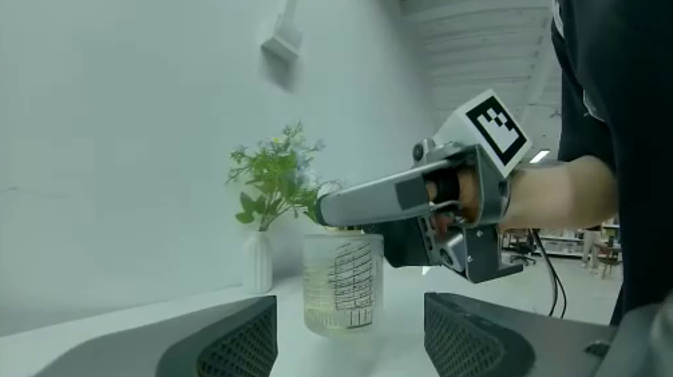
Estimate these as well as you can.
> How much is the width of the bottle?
6.0 centimeters
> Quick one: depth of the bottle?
13.9 centimeters
